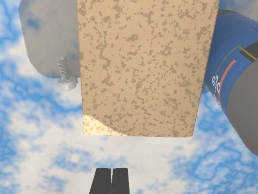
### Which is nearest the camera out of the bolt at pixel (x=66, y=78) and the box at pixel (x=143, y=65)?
The box.

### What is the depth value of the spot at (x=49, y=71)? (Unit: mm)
About 221 millimeters.

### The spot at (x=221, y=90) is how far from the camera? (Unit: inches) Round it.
About 5 inches.

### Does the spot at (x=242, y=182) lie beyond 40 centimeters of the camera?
No.

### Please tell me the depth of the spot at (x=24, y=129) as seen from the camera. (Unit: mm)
About 251 millimeters.

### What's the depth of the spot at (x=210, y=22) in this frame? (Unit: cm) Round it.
About 14 centimeters.

